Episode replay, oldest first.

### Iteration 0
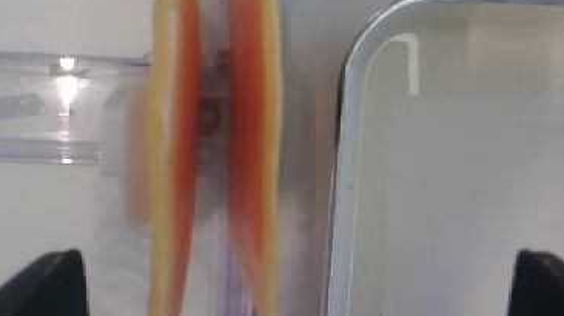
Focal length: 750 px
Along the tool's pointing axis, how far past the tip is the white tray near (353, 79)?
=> approximately 5.2 inches
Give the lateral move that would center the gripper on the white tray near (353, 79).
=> right by 0.8 inches

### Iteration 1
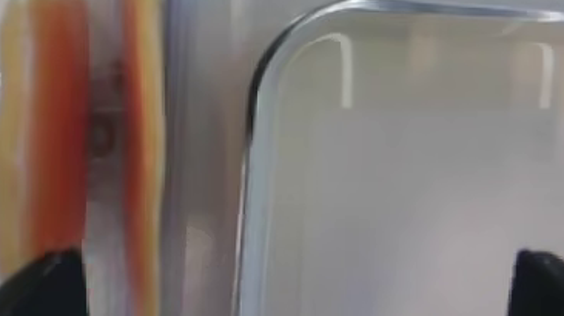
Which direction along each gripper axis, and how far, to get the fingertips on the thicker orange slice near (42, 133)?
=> left by 1.8 inches / up by 0.7 inches / forward by 0.8 inches
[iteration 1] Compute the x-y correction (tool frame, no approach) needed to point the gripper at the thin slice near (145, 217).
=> left by 1.1 inches / up by 0.0 inches
